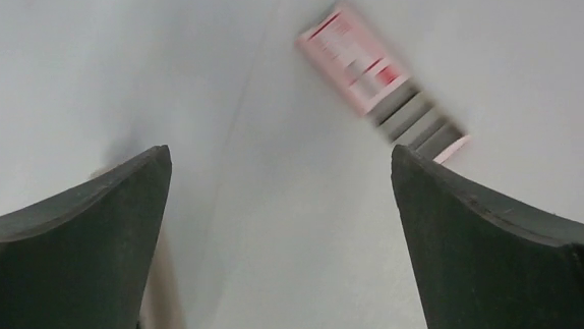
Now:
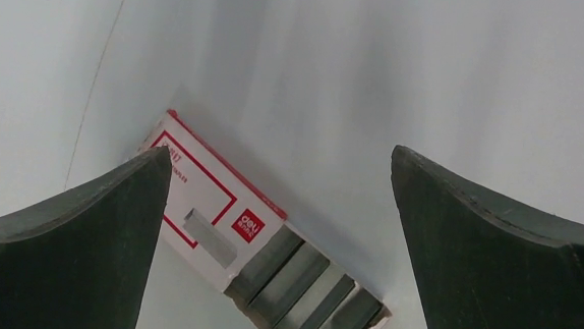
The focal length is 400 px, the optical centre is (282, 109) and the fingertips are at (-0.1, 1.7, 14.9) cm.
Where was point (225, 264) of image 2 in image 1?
[369, 96]
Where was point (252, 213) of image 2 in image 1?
[390, 68]
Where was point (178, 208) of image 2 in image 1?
[344, 58]
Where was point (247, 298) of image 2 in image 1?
[379, 121]
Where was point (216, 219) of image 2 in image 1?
[368, 69]
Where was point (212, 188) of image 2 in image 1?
[368, 50]
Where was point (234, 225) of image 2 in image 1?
[378, 74]
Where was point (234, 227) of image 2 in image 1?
[378, 75]
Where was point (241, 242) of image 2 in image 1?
[381, 85]
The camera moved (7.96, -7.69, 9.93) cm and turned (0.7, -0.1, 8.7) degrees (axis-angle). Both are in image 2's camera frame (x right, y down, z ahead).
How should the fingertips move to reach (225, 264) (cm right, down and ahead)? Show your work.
In image 1: (369, 96)
Lens distortion: small
Without the rotation = (369, 96) rotated by (-0.7, 0.1, -8.7) degrees = (367, 88)
Disparity in y = 88 − 264 = -176 px
Pixels from centre = 88 − 109 = -21 px
Depth = (focal length × move down − pixels from centre × move ahead) ÷ disparity = (400 × (-7.69) − (-21) × 9.93) ÷ (-176) = (-3076 − (-208.53)) ÷ (-176) = -2867.47 ÷ (-176) = 16.3 cm
Right of the camera = (x − centre x) × depth ÷ focal length = (225 − 282) × 16.3 ÷ 400 = -2.3 cm
Down from the camera = (y − centre y) × depth ÷ focal length = (264 − 109) × 16.3 ÷ 400 = 6.3 cm
Offset = (right, down, depth) − fingertips = (-2.3, 6.3, 16.3) − (-0.1, 1.7, 14.9) = (-2.2, 4.6, 1.4) cm
Between the fingers? no
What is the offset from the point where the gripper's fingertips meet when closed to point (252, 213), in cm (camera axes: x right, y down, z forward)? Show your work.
In image 1: (390, 68)
Lens distortion: small
Without the rotation = (390, 68) rotated by (-0.7, 0.1, -8.7) degrees = (384, 57)
Disparity in y = 57 − 213 = -156 px
Pixels from centre = 57 − 109 = -52 px
Depth = (focal length × move down − pixels from centre × move ahead) ÷ disparity = (400 × (-7.69) − (-52) × 9.93) ÷ (-156) = (-3076 − (-516.36)) ÷ (-156) = -2559.64 ÷ (-156) = 16.4 cm
Right of the camera = (x − centre x) × depth ÷ focal length = (252 − 282) × 16.4 ÷ 400 = -1.2 cm
Down from the camera = (y − centre y) × depth ÷ focal length = (213 − 109) × 16.4 ÷ 400 = 4.3 cm
Offset = (right, down, depth) − fingertips = (-1.2, 4.3, 16.4) − (-0.1, 1.7, 14.9) = (-1.1, 2.6, 1.5) cm
Between the fingers? no
